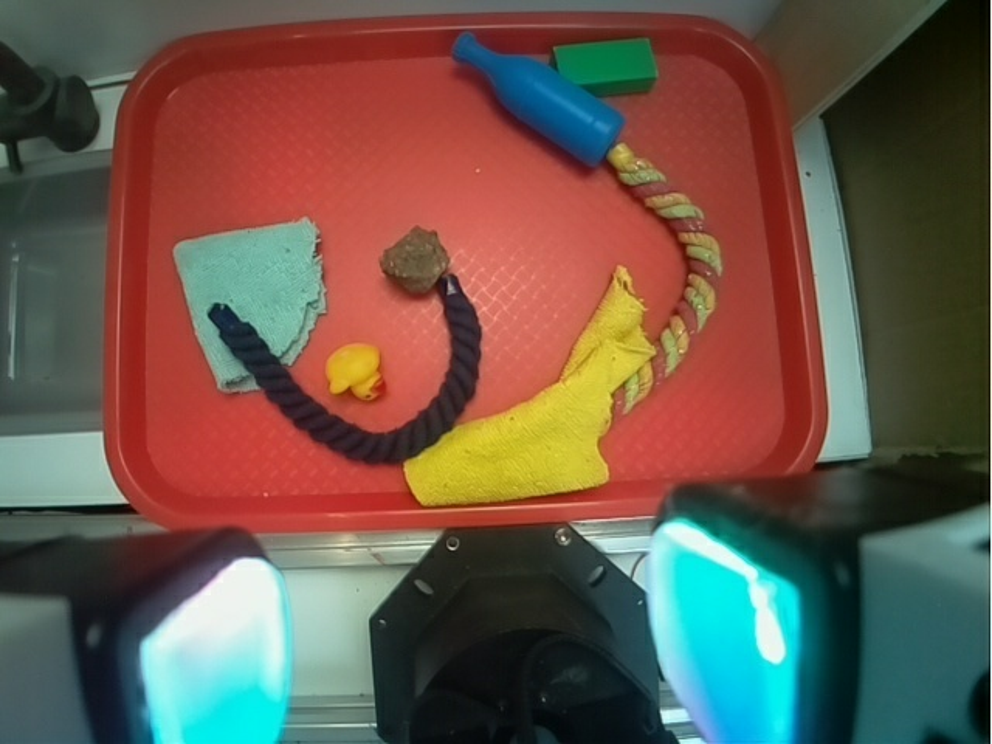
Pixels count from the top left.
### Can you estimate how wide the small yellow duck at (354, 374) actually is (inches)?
Around 1.2 in, I'd say.

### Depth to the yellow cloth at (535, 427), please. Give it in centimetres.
It's roughly 27.6 cm from the lens.

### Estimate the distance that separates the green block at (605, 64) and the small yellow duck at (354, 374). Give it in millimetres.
They're about 242 mm apart.

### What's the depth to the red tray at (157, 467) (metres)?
It's about 0.292 m away.

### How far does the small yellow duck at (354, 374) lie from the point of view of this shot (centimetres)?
It's roughly 28.7 cm from the lens.

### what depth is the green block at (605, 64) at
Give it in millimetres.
Its depth is about 305 mm.

